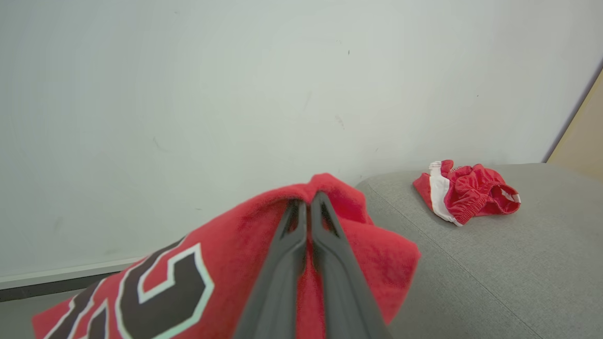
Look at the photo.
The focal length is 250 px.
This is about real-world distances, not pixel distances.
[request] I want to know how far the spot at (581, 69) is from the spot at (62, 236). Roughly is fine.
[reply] The spot at (581, 69) and the spot at (62, 236) are 196 centimetres apart.
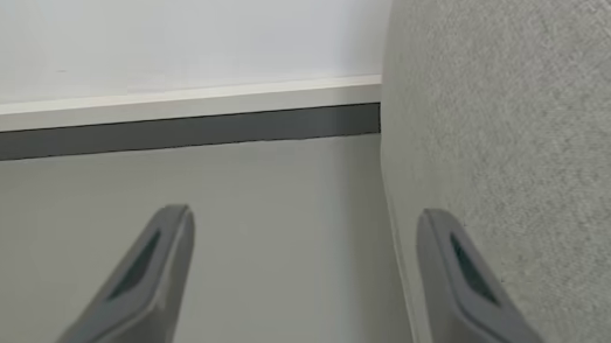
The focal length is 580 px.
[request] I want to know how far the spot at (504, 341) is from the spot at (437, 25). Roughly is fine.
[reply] The spot at (504, 341) and the spot at (437, 25) are 20 centimetres apart.
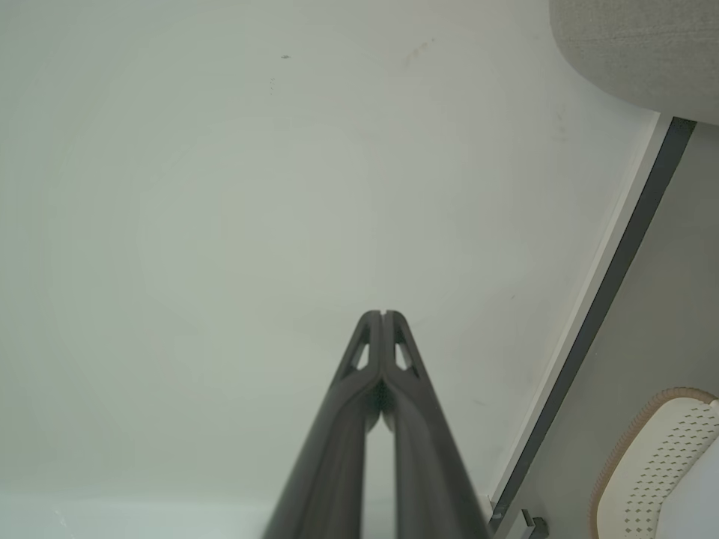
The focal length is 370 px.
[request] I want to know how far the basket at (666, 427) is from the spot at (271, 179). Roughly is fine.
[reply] The basket at (666, 427) and the spot at (271, 179) are 60 centimetres apart.
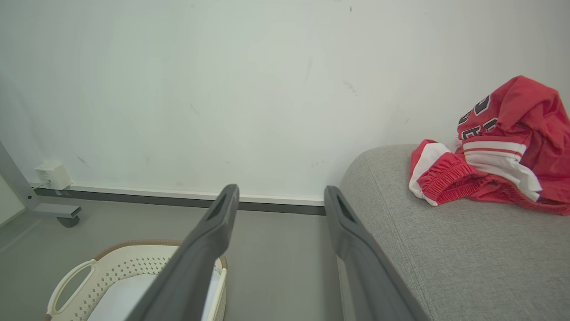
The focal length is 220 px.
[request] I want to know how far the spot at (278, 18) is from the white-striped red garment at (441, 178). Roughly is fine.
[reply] The spot at (278, 18) and the white-striped red garment at (441, 178) are 46 centimetres apart.
